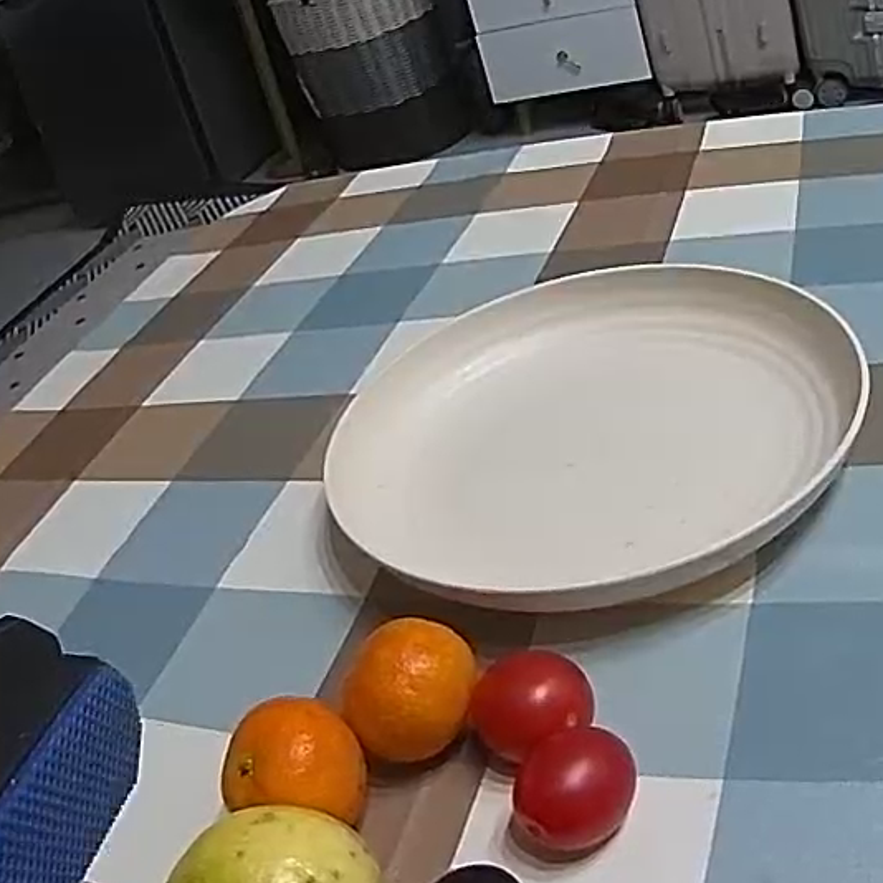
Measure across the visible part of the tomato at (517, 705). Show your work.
Real size ≈ 3.2 cm
Edges: (475, 729), (581, 671)
Size in the image = √((581 − 475)² + (729 − 671)²) = 121 px
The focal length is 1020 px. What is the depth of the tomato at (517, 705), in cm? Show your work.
Depth = focal length × real size / size in the image = 1020 × 3.2 / 121 = 27.0 cm
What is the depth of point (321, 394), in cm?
46.7
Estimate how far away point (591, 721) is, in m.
0.258
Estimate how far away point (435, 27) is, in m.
2.108
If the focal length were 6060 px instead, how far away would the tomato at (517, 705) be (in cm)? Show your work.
Depth = focal length × real size / size in the image = 6060 × 3.2 / 121 = 160.3 cm
